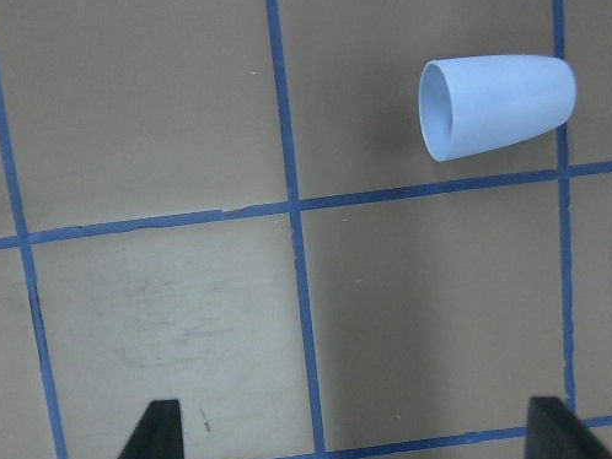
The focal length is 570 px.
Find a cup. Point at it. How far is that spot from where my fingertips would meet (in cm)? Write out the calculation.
Where the fingertips would meet: at (353, 408), depth ~ 15.9 cm
Cup: at (483, 104), depth ~ 42.9 cm
Forward = object depth - fingertip depth = 42.9 - 15.9 = 27.0 cm
Right of the fingertips ~ 11.6 cm
Down from the fingertips ~ -16.2 cm
Distance = sqrt(forward**2 + right**2 + down**2) = sqrt(27.0**2 + 11.6**2 + (-16.2)**2) = 33.6 cm
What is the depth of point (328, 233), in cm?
51.6
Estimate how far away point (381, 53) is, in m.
0.49
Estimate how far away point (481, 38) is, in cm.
49.4
